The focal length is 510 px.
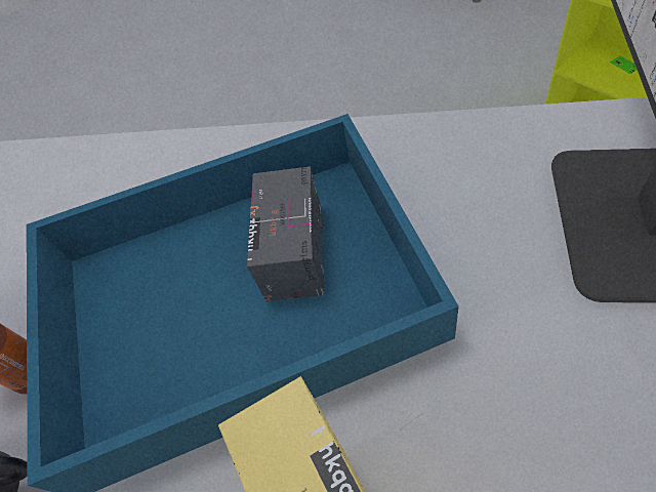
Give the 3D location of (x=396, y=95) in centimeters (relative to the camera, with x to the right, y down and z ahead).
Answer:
(29.2, -64.0, 214.9)

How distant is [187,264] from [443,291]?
12.78 inches

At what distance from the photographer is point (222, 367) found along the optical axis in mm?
555

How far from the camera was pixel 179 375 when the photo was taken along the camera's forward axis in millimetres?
558

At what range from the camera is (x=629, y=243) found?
55.0 cm

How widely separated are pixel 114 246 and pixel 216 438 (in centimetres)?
29.8

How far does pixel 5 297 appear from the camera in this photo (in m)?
0.660

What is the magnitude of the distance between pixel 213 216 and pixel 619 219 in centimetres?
50.1

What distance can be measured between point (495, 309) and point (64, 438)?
1.470 ft

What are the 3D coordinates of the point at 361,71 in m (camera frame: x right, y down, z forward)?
(0.152, -0.784, 2.275)

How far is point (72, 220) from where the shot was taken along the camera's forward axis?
622mm

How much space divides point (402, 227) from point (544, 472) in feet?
0.881

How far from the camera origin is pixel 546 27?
2261 millimetres

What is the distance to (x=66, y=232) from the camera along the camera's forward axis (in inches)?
24.89

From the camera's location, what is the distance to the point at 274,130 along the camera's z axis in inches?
29.85

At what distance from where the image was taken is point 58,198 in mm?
745

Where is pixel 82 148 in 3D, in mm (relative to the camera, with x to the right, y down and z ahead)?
(-367, -147, 799)
